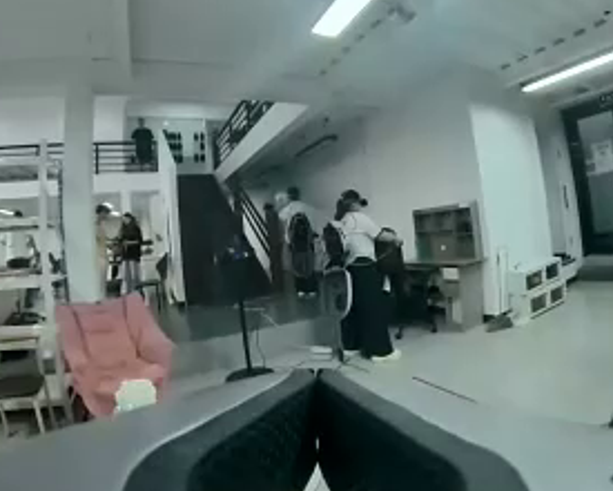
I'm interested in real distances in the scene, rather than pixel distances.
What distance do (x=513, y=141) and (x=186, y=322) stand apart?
14.861 ft

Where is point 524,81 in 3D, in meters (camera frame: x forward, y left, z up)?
(3.144, -2.504, 1.815)

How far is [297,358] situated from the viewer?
3.25m

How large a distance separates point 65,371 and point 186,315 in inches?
82.97

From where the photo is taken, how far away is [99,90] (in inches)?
100.93

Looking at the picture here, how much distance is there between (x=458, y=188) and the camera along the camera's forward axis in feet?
11.75

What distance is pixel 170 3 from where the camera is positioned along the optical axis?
1972 mm

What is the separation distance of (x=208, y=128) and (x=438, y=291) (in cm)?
592.9

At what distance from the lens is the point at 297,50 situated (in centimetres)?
283.3

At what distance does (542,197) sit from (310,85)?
3311mm

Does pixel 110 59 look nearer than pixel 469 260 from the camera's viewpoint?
Yes

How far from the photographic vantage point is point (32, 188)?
21.023ft

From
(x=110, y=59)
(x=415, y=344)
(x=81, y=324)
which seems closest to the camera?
(x=81, y=324)

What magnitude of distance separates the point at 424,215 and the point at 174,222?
3.45 m

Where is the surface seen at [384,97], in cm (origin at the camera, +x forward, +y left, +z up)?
(399.4, -100.8, 189.5)

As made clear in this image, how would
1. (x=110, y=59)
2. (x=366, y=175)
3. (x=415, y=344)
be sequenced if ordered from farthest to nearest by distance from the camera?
(x=366, y=175) → (x=415, y=344) → (x=110, y=59)

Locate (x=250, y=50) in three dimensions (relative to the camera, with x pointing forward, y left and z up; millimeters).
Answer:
(2749, 522, 1776)

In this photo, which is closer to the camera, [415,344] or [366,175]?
[415,344]

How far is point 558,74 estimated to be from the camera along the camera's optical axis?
8.903 ft

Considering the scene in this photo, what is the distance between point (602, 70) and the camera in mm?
3123

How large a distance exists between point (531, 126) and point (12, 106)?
30.243ft

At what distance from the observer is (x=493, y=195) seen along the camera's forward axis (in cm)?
340.1
